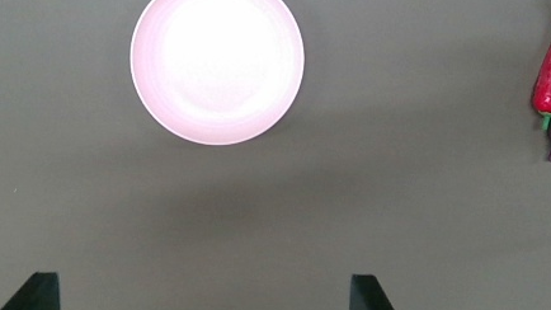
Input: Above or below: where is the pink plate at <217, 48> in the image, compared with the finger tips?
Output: above
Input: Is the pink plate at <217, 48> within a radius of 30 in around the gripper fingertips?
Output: yes
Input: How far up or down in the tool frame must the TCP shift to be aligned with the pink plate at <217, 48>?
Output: 3.3 in up
